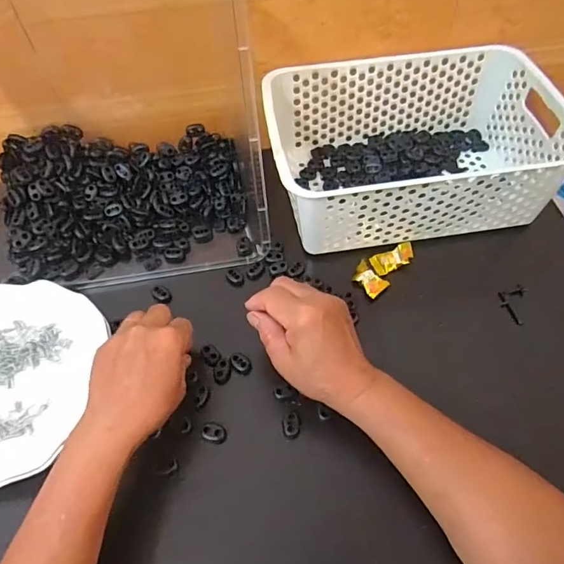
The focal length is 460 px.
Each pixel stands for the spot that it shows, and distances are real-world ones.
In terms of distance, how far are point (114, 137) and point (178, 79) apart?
106 millimetres

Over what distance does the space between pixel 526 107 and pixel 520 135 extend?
0.104 ft

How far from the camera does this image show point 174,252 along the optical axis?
1.664ft

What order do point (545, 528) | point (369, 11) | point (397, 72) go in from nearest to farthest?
1. point (545, 528)
2. point (369, 11)
3. point (397, 72)

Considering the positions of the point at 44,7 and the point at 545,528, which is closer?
the point at 545,528

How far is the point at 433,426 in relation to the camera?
345 millimetres

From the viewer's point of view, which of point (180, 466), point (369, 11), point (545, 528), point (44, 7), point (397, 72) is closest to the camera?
point (545, 528)

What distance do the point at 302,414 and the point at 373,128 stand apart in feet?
1.244

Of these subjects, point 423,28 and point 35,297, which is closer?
point 35,297

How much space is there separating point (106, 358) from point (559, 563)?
1.110 feet

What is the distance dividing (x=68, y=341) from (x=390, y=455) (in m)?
0.313

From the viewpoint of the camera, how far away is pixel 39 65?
47.7 cm

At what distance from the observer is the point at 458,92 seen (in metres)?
0.568

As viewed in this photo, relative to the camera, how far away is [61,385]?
429 mm

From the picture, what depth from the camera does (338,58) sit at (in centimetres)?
52.4

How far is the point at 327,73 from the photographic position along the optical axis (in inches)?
20.67

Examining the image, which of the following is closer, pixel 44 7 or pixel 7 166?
pixel 44 7

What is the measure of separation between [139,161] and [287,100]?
0.191 metres

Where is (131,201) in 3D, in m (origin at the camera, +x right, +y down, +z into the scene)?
(-0.172, -0.092, 0.525)

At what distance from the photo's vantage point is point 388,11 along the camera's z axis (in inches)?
19.25

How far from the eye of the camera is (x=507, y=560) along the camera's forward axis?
0.983 ft

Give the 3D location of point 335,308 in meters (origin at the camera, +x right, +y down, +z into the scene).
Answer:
(0.043, 0.021, 0.369)

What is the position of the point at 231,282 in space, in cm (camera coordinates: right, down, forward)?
(-5.4, -0.1, 49.6)
